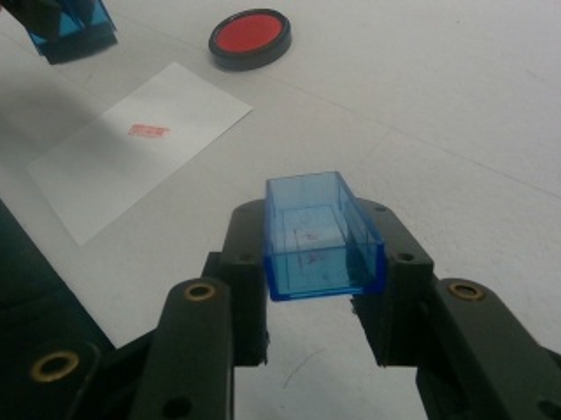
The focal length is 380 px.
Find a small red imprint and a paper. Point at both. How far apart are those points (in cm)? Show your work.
Small red imprint: pixel (149, 132), depth ≈ 28.4 cm
Paper: pixel (95, 174), depth ≈ 27.0 cm
Gap across the image ≈ 4.7 cm
Depth gap = 28.4 − 27.0 = 1.4 cm
Total distance = √(gap across the image² + depth gap²) = √(4.7² + 1.4²) = 4.9 cm
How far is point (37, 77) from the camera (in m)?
0.362
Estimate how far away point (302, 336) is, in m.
0.177
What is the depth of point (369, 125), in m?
0.244
